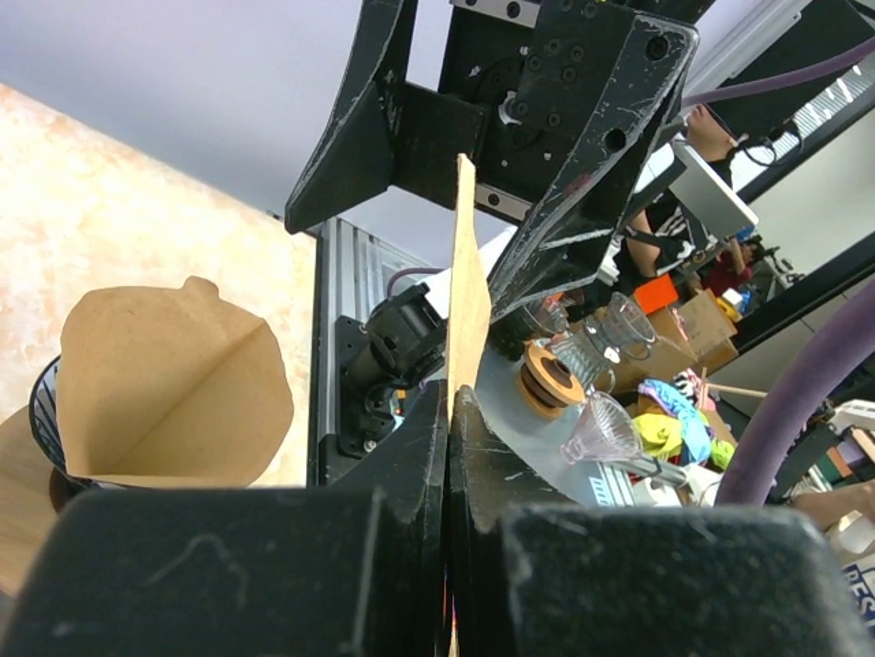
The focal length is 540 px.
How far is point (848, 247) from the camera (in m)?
4.26
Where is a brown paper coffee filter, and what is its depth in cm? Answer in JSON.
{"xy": [174, 396], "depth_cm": 27.2}
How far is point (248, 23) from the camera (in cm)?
60.8
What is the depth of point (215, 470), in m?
0.24
